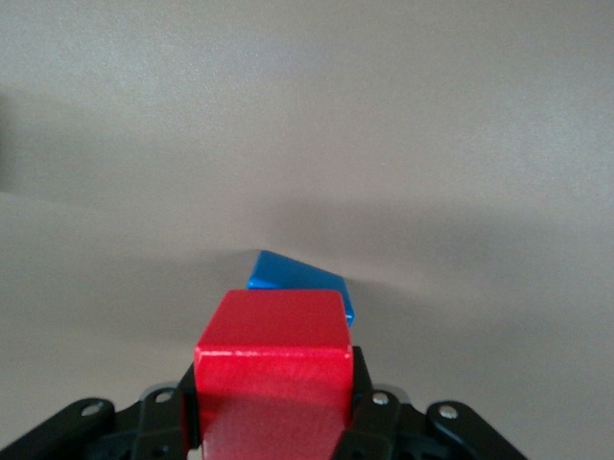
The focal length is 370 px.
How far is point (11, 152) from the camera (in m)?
0.190
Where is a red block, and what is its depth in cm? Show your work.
Location: (273, 361)
Edge pixels: (195, 374), (352, 374)
Size in pixels = 352 − 195 = 157 px
Physical size ≈ 4.9 cm
Depth = focal length × physical size / size in pixels = 370 × 4.9 / 157 = 11.5 cm
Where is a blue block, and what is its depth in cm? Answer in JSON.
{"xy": [275, 272], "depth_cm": 18.1}
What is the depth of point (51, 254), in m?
0.202
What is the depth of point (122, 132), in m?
0.189
